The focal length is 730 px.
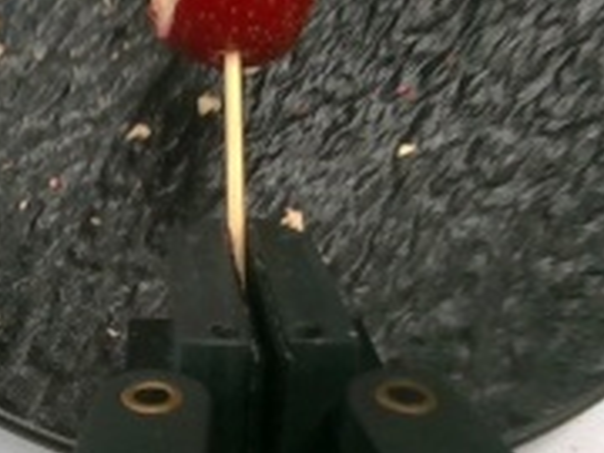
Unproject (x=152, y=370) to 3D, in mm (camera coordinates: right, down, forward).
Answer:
(-16, 15, 74)

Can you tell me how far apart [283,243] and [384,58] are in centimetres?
7.0

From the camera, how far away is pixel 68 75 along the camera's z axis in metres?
0.138

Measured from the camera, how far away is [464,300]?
137 millimetres

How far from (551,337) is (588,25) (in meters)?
0.069

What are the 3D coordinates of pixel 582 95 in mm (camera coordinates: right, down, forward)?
(55, -26, 159)

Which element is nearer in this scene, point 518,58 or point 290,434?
point 290,434

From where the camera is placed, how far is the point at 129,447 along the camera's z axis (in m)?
0.062

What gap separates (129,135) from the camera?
13.7 cm

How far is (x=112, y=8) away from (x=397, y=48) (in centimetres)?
5.9

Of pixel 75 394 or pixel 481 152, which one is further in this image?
pixel 481 152

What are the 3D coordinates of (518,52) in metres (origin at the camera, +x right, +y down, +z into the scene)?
(0.043, -0.036, 0.162)

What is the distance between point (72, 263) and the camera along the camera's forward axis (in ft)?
0.403

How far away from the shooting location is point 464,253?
143 mm

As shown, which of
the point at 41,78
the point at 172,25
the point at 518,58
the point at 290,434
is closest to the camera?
the point at 290,434

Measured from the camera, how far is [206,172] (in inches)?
5.46

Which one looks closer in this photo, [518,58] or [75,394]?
[75,394]

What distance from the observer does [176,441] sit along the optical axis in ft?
0.209

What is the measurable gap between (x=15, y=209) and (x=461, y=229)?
0.272ft

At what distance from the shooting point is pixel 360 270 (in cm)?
13.8

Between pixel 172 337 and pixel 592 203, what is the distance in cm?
9.9

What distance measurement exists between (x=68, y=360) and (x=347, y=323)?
0.054 meters

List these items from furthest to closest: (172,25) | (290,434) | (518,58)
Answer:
(518,58)
(172,25)
(290,434)
